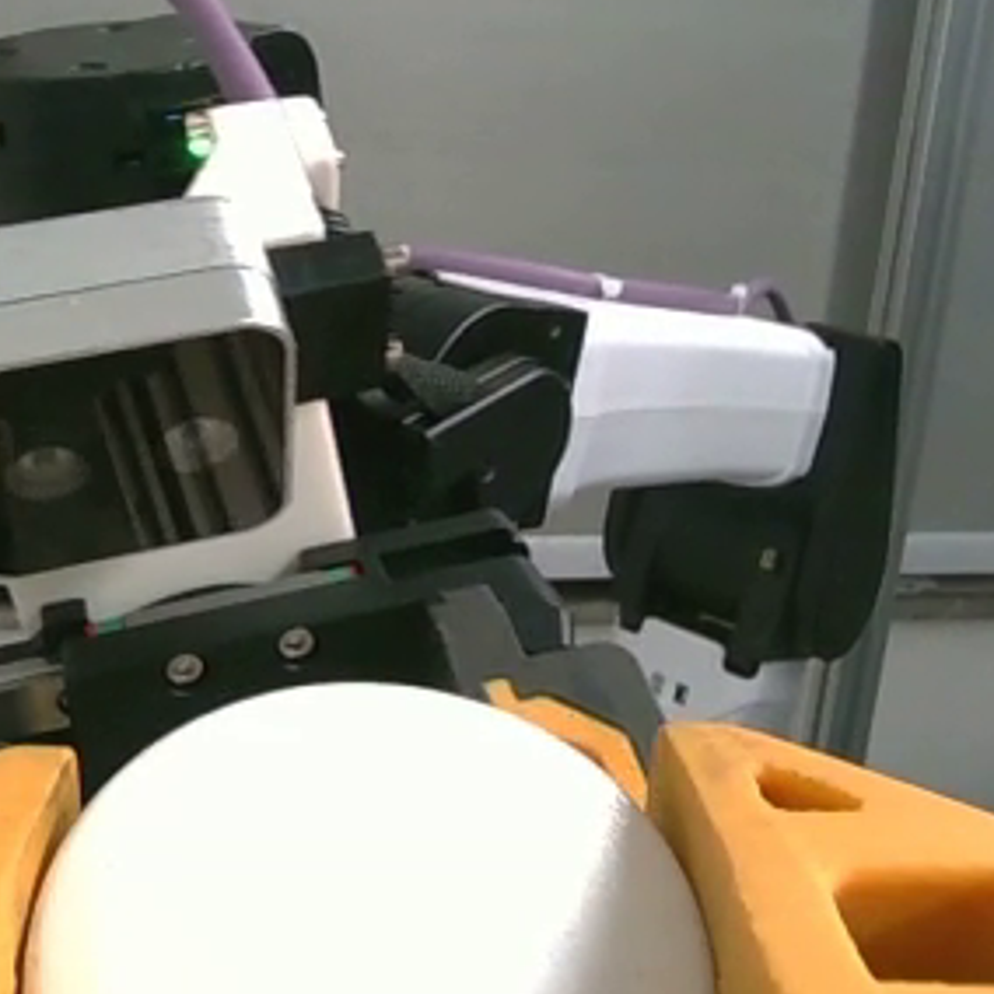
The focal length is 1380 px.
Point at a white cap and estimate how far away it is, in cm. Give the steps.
Location: (362, 908)
Opposite edges: (40, 908), (694, 908)
Span in the image = 694 - 40 = 654 px
Actual span ≈ 3.6 cm
Distance from the camera = focal length · actual span / span in the image = 1380 · 3.6 / 654 = 7.6 cm
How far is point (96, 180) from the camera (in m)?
0.234
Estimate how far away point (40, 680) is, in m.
0.192
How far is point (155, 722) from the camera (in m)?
0.185
